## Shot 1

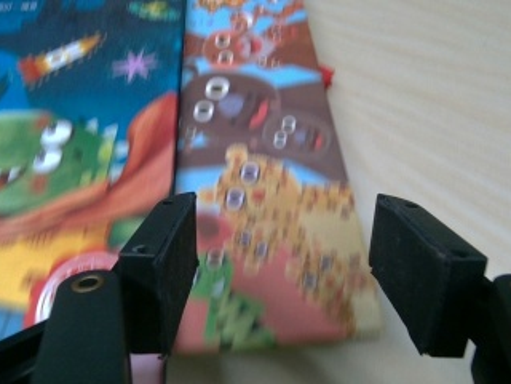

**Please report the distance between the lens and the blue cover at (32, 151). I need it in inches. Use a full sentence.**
The blue cover at (32, 151) is at a depth of 5.5 inches.

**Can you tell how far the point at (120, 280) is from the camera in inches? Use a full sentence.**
Along the camera's viewing axis, the point at (120, 280) is 2.6 inches out.

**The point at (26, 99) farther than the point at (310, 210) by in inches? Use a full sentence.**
Behind the point at (310, 210), at a greater camera distance, sits the point at (26, 99), by 0.9 inches.

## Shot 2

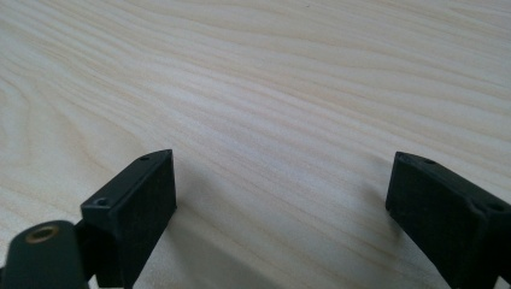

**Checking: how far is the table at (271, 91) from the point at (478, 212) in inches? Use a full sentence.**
Between the table at (271, 91) and the point at (478, 212), the distance is 3.6 inches.

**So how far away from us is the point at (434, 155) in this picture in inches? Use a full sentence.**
The point at (434, 155) is at a depth of 4.4 inches.

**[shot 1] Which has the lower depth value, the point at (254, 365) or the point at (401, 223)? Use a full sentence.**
Between the point at (254, 365) and the point at (401, 223), the one more in the foreground is the point at (401, 223).

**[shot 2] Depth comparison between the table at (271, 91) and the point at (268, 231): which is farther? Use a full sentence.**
Looking at the table at (271, 91) and the point at (268, 231), the one further back is the table at (271, 91).

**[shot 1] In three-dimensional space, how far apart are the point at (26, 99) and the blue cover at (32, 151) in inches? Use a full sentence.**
The straight-line distance between the point at (26, 99) and the blue cover at (32, 151) is 1.3 inches.

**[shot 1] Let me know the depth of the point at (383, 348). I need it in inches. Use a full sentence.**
From the lens, the point at (383, 348) is about 5.3 inches away.

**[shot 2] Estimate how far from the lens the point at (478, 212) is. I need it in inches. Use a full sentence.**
The camera is separated from the point at (478, 212) by 2.3 inches.

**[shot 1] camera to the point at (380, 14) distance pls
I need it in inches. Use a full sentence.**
The camera sees the point at (380, 14) at a depth of 9.7 inches.

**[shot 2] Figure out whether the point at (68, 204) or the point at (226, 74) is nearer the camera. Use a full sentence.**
For the point at (226, 74) versus the point at (68, 204), closer to the camera is the point at (68, 204).

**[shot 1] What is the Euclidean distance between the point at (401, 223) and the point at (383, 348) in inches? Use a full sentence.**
The direct distance between the point at (401, 223) and the point at (383, 348) works out to 3.0 inches.

